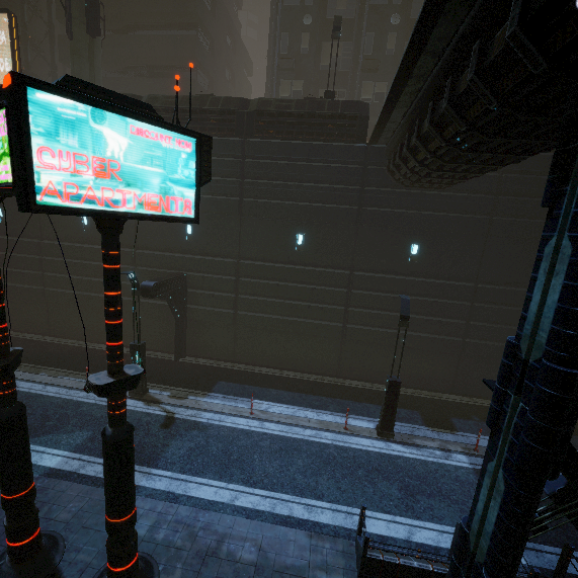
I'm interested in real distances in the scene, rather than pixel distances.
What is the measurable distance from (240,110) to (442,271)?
504 inches

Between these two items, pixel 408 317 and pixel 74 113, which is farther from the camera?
pixel 408 317

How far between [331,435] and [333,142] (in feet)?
43.9

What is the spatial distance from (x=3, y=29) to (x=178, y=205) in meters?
39.3

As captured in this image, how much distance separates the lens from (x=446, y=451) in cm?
1239

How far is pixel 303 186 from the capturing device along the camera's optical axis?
638 inches

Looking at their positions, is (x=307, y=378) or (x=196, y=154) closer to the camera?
(x=196, y=154)

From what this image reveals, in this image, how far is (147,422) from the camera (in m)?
12.4

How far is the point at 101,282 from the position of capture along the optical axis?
1858cm

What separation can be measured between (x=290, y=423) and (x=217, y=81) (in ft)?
102

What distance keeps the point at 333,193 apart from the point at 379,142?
3.07 metres

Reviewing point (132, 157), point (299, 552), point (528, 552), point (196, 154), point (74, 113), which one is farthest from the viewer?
point (528, 552)

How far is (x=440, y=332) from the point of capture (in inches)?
651

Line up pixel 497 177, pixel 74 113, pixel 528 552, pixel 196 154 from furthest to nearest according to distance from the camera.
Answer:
1. pixel 497 177
2. pixel 528 552
3. pixel 196 154
4. pixel 74 113

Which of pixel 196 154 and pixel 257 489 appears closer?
pixel 196 154

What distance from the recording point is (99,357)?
17.5 metres

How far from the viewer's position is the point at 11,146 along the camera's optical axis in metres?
3.90

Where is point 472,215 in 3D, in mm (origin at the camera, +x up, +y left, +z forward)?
(3413, -8548, 15506)

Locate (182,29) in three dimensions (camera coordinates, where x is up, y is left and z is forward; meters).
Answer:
(20.95, 8.65, 26.97)

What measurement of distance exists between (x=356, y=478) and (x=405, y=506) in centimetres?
161

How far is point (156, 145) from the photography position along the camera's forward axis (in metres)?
5.08

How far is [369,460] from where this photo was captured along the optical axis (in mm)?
11477

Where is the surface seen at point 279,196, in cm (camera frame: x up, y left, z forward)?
(458, 47, 1643)
